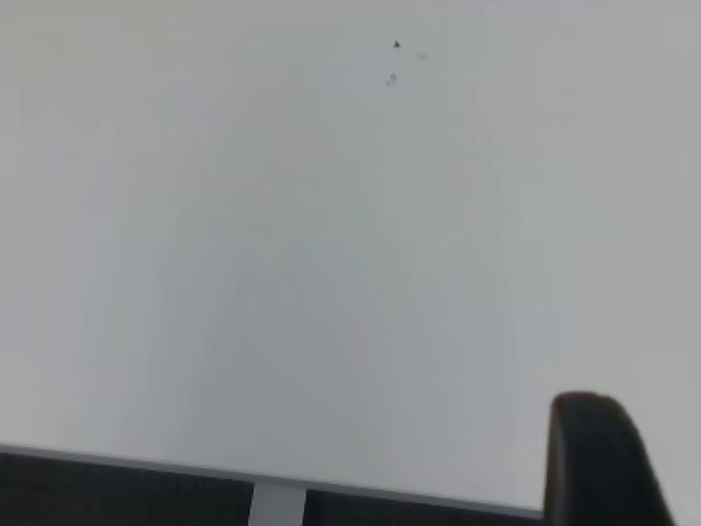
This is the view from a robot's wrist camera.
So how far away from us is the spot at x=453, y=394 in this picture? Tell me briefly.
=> The spot at x=453, y=394 sits 49.0 cm from the camera.
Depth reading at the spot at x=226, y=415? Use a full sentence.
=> The spot at x=226, y=415 has a depth from the camera of 49.0 cm.
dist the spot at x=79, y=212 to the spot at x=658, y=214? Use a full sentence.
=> The segment joining the spot at x=79, y=212 and the spot at x=658, y=214 has a length of 28.6 cm.
